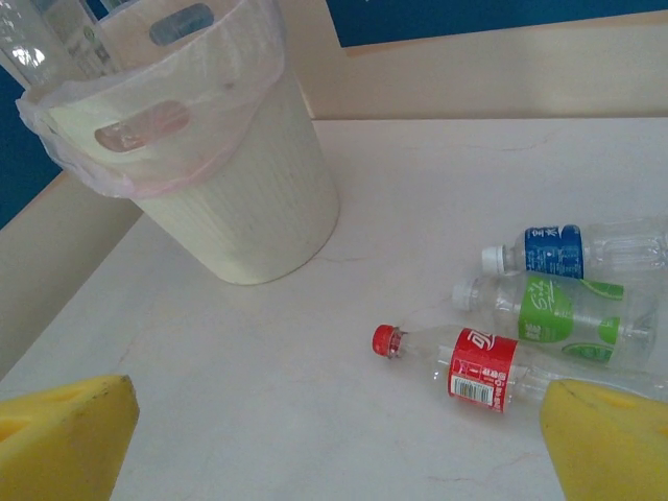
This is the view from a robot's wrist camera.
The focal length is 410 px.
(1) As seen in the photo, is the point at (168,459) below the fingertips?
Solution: yes
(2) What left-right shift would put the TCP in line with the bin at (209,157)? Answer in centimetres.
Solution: 12.0 centimetres to the left
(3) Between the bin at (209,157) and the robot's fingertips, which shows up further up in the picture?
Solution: the bin at (209,157)
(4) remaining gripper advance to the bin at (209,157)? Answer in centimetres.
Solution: ~31.2 centimetres
